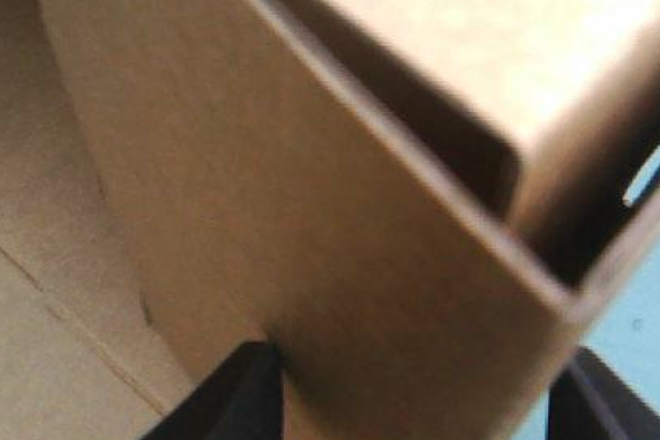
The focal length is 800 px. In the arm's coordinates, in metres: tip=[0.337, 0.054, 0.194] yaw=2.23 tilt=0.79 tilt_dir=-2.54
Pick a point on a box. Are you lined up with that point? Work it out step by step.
Box: at (377, 164)
Spot straight below the gripper: (415, 401)
Gap right in the image ≈ -0.009 m
Gap up in the image ≈ 0.008 m
Image right, in the arm's axes = (cos(yaw), sin(yaw)) = (cos(2.23), sin(2.23)) = (-0.612, 0.790)
Image up, in the arm's axes = (-sin(yaw), cos(yaw)) = (-0.790, -0.612)
Move = gap right × image right + gap up × image up = -0.009 × (-0.612, 0.790) + 0.008 × (-0.790, -0.612) = (-0.001, -0.012) m
New position = tip + move = (0.337, 0.054) + (-0.001, -0.012) = (0.336, 0.042) m
Length of the move = √((-0.001)² + (-0.012)²) = 0.012 m
Lined up (within 0.02 m)? 0.012 < 0.02, so yes
